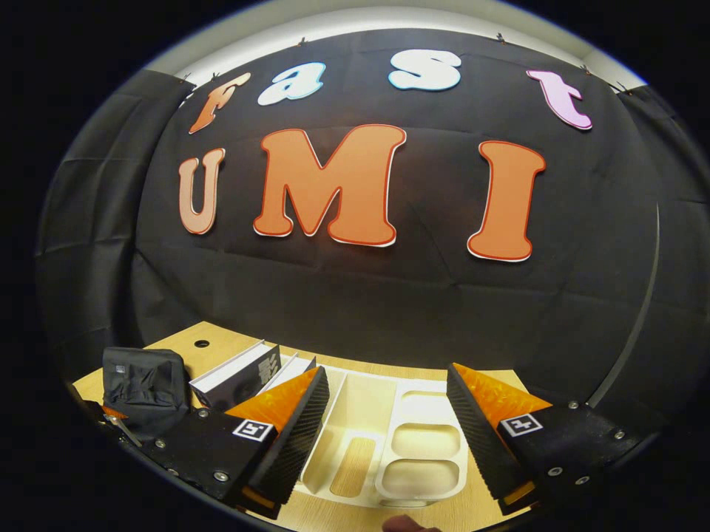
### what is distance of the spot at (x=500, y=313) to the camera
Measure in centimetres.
~46.2 centimetres

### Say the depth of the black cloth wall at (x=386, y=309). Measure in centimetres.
~53.0 centimetres

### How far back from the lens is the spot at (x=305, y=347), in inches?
~25.3 inches

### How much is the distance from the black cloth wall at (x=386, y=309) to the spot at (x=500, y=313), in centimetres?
~27.2 centimetres

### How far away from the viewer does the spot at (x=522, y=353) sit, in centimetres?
~47.0 centimetres

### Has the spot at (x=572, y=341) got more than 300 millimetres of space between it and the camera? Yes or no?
yes

